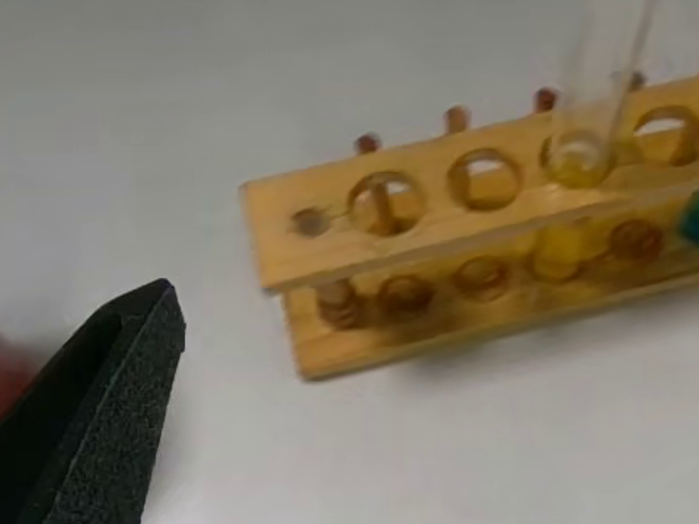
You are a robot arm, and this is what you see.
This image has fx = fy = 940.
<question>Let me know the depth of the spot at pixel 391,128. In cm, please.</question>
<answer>40.5 cm</answer>
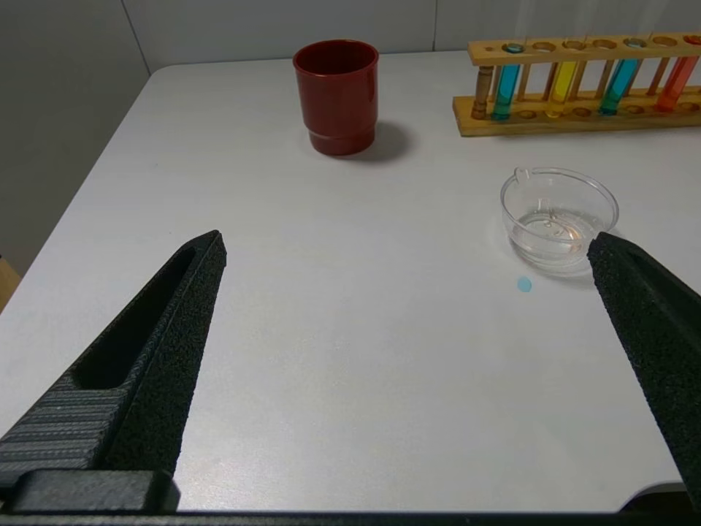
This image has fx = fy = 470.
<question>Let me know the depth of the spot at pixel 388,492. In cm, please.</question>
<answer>26.5 cm</answer>
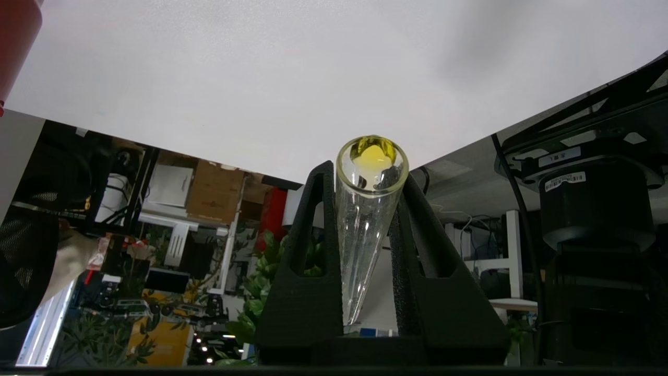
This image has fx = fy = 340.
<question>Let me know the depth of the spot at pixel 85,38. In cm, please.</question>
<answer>25.7 cm</answer>
